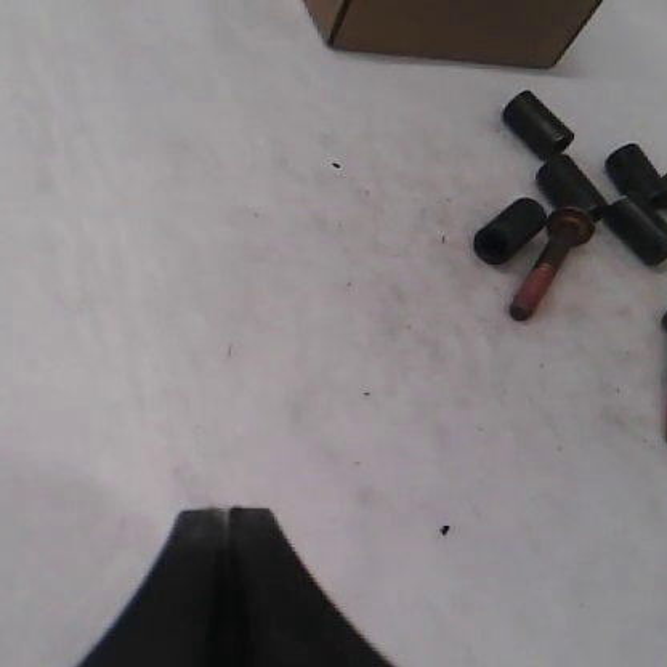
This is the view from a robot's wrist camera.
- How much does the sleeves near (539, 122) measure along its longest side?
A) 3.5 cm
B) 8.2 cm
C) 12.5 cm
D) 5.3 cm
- A) 3.5 cm
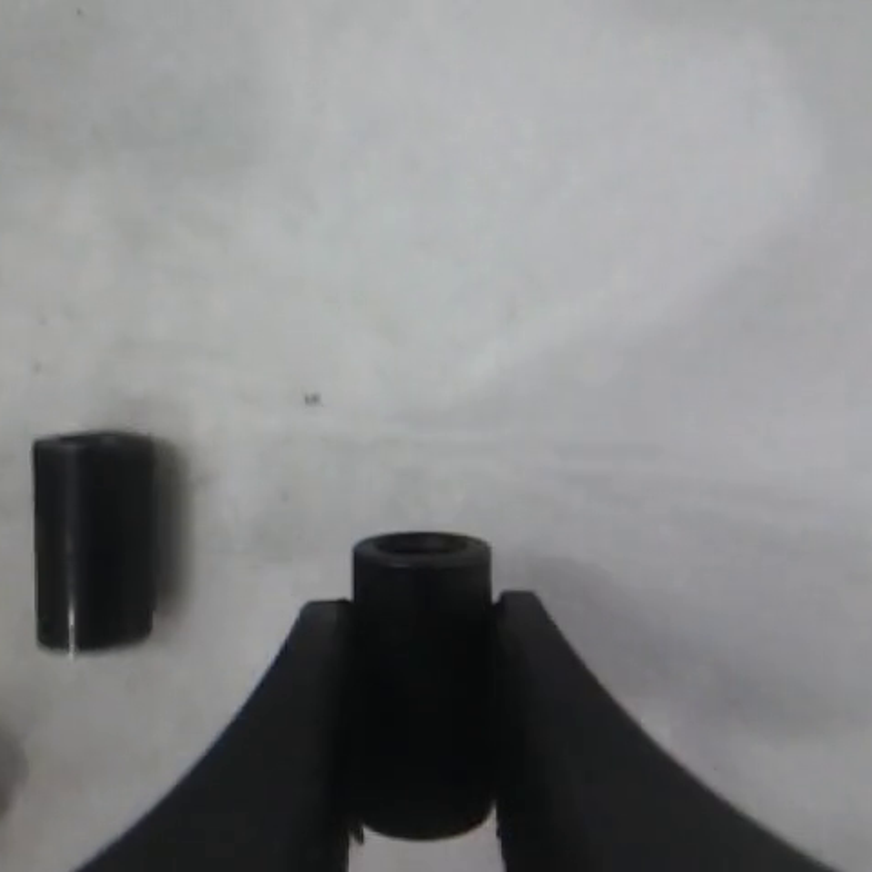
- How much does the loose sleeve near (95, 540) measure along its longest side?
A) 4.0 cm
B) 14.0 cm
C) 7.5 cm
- A) 4.0 cm
